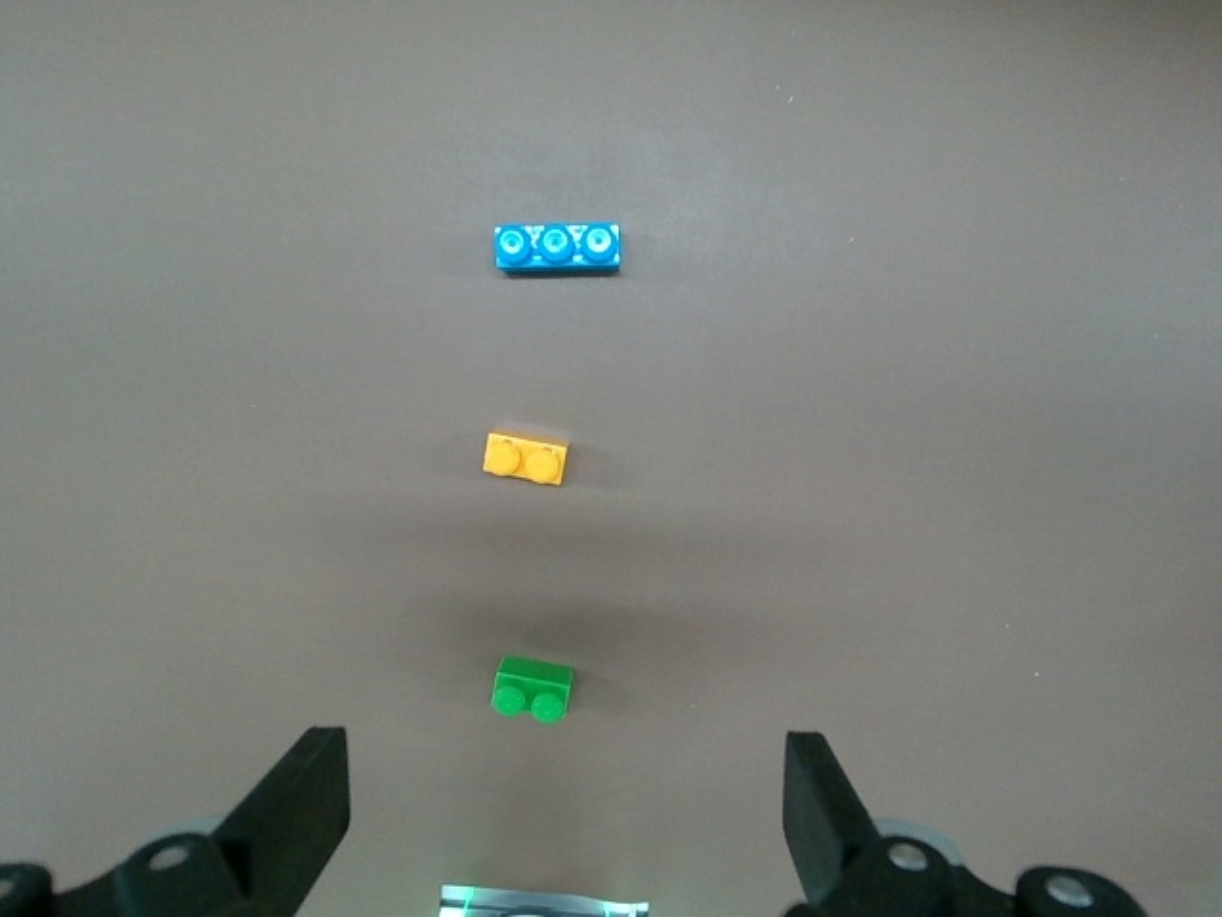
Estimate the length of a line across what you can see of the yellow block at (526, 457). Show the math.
Physical size ≈ 6.2 cm
Edges: (485, 451), (564, 464)
Apparent size = √((564 - 485)² + (464 - 451)²) = 80 px
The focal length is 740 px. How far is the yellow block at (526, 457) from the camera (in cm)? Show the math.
Depth = focal length × physical size / apparent size = 740 × 6.2 / 80 = 57.4 cm
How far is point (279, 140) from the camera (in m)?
0.575
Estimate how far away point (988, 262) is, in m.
0.594
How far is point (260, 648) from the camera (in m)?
0.649
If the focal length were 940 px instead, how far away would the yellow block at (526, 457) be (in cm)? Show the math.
Depth = focal length × physical size / apparent size = 940 × 6.2 / 80 = 72.8 cm
